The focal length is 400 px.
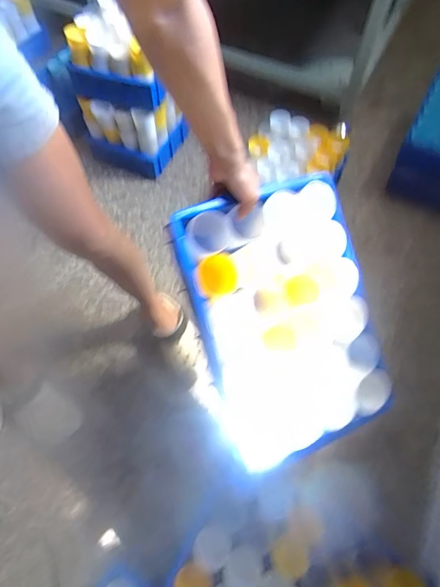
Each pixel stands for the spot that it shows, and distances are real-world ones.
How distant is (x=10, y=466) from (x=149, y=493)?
0.999 feet

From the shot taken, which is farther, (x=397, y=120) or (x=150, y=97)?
(x=397, y=120)

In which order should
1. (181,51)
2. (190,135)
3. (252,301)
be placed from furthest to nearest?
(190,135) > (252,301) > (181,51)

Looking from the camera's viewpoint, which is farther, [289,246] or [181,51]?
[289,246]

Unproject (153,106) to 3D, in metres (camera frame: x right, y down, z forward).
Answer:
(-0.177, -0.498, 1.025)

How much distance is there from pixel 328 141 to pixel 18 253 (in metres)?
0.926

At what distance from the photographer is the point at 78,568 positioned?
81.3cm

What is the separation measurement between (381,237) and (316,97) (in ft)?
1.869

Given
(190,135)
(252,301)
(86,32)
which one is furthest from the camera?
(190,135)

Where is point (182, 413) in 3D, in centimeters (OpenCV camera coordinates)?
(-8.6, 26.9, 95.5)

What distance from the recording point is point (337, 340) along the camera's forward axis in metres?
0.640

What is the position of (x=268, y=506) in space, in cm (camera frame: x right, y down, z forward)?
(9.1, 40.1, 82.4)

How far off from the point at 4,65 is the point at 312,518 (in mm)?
882

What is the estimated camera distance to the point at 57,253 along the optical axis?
45.41 inches

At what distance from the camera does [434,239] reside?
1.142m

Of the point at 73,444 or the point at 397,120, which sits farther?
the point at 397,120

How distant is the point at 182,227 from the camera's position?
1.854ft

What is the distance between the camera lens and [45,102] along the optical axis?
0.515 meters

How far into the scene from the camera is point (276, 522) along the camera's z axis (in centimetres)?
80.9

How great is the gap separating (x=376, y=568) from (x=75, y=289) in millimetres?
893

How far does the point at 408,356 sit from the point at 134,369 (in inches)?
26.14

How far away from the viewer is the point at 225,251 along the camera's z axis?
59.1cm

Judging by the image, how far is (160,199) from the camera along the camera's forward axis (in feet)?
4.049
